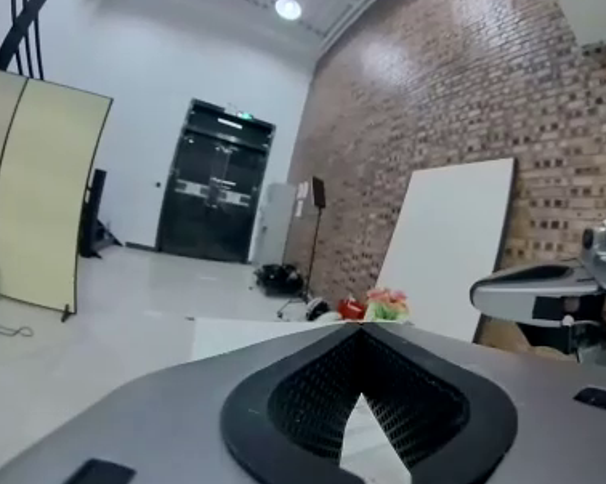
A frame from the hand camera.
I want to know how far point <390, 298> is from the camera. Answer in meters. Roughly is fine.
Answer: 0.90
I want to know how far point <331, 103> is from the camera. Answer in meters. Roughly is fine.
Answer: 3.98
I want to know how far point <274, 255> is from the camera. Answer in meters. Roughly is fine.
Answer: 4.87
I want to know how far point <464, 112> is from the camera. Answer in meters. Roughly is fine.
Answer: 1.47
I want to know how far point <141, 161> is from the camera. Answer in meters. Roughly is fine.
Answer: 4.51
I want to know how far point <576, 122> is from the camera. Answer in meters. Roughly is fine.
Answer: 0.71
